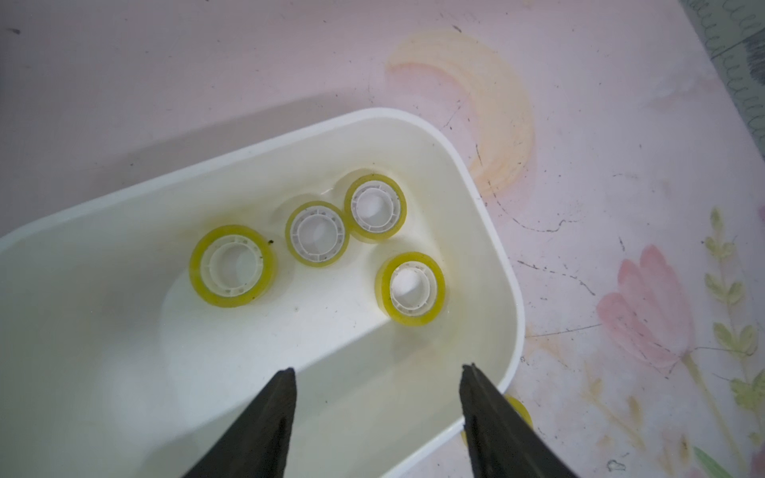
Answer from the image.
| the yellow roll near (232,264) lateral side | left |
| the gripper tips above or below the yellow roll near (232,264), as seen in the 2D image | below |
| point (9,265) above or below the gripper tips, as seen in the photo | above |
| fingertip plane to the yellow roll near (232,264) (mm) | 89 |
